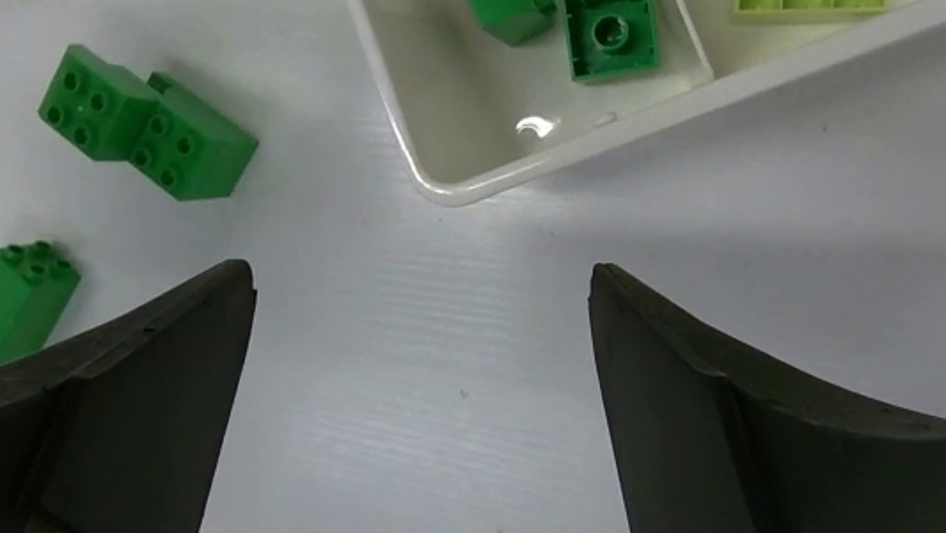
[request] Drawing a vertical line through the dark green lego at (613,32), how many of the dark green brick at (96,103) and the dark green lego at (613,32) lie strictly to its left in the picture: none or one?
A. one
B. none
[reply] A
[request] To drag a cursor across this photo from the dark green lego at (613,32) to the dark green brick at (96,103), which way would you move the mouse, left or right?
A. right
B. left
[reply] B
